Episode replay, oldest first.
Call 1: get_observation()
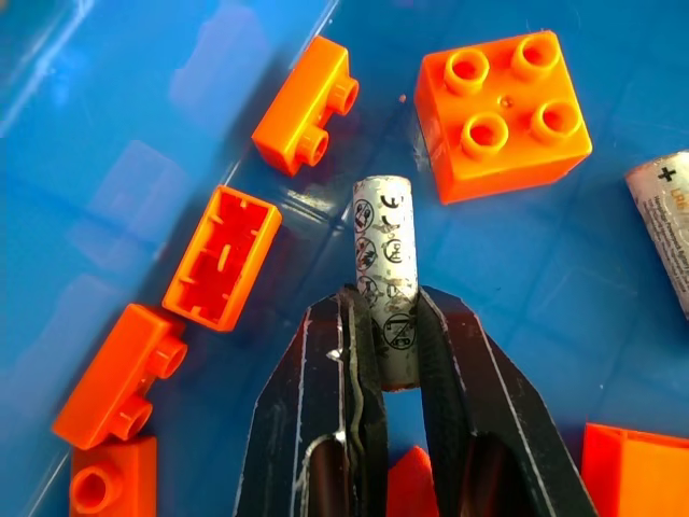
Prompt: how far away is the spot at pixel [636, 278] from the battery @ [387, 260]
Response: 6.6 cm.

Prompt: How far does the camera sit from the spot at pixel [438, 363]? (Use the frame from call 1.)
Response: 7.3 cm.

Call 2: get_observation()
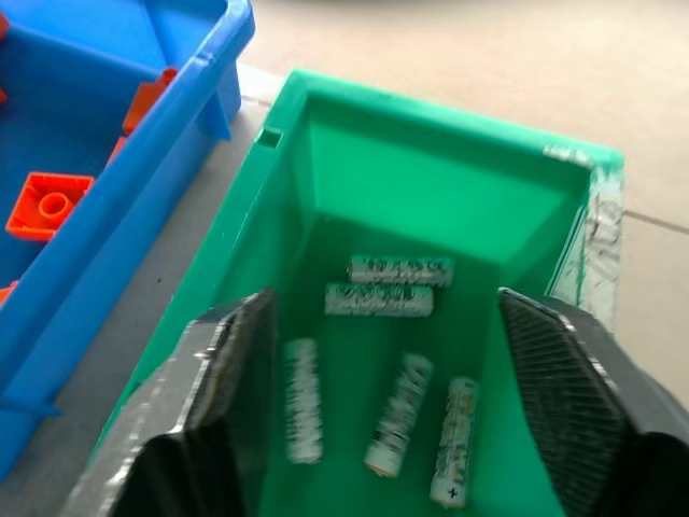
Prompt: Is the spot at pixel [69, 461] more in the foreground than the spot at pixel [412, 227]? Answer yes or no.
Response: Yes.

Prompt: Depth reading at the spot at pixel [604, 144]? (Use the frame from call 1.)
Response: 11.3 cm.

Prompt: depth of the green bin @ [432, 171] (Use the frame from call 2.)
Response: 16.6 cm.

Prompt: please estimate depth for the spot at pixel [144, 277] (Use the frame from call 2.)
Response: 19.5 cm.

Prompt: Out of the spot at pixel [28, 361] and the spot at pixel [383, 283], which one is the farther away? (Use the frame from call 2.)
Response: The spot at pixel [383, 283].

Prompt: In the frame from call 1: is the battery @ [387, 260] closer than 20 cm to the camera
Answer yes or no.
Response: Yes.

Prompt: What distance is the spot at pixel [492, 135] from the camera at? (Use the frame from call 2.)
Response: 14.3 cm.

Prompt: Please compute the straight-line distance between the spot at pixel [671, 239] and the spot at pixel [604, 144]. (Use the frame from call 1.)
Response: 3.1 cm.

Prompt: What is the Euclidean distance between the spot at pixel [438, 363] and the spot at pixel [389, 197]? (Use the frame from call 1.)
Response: 4.0 cm.

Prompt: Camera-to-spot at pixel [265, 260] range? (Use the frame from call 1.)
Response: 11.2 cm.

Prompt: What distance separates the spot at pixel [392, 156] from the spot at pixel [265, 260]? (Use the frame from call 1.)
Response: 4.4 cm.

